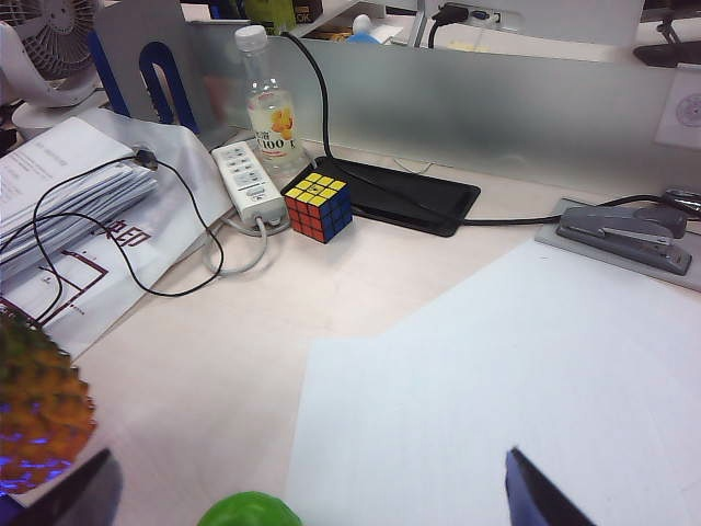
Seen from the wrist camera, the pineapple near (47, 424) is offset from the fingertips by 20.8cm to the left.
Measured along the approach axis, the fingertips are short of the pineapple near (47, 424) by 16.9cm.
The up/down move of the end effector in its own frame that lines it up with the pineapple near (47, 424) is 19.5cm down.
